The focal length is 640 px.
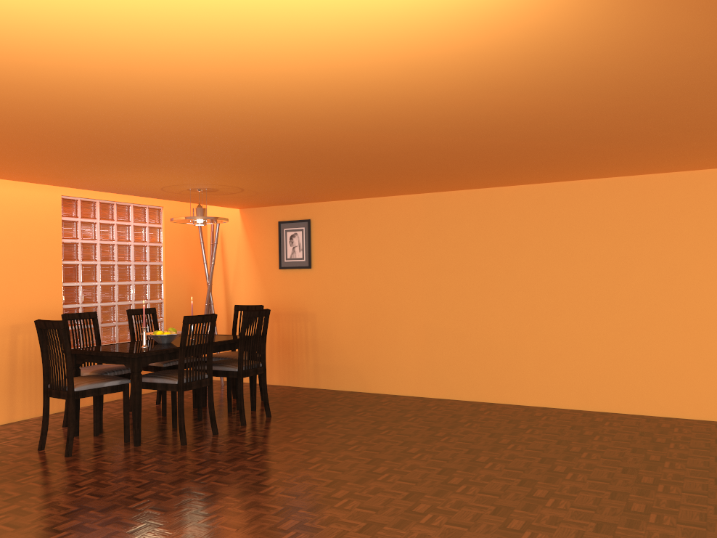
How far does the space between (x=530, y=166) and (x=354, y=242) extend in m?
2.01

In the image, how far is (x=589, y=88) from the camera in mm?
2405

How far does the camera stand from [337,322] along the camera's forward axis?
5829 millimetres

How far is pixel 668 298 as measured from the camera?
4509 mm

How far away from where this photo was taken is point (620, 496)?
9.64 feet

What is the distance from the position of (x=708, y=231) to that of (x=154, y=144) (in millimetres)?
3620

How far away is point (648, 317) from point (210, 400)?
3095mm

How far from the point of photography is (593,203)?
4750 mm

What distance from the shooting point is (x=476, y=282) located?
519cm

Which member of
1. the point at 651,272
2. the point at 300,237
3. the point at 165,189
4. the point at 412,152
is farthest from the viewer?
the point at 300,237

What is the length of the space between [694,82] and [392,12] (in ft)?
4.33

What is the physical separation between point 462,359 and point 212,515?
9.43 feet

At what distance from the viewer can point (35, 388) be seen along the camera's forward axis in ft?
16.1

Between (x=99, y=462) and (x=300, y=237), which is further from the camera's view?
(x=300, y=237)

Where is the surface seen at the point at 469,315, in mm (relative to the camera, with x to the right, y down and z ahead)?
(898, 377, 5219)

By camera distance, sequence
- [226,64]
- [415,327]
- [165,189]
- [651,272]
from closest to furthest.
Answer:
[226,64]
[651,272]
[165,189]
[415,327]

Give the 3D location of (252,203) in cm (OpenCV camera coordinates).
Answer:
(-97, -60, 593)

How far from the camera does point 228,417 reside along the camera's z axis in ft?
15.7

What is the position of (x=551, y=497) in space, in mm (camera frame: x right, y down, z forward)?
(885, 1046, 2945)

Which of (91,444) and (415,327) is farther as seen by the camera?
(415,327)

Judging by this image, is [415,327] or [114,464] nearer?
[114,464]

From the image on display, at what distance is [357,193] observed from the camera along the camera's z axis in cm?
534

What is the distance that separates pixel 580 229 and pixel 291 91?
311 cm
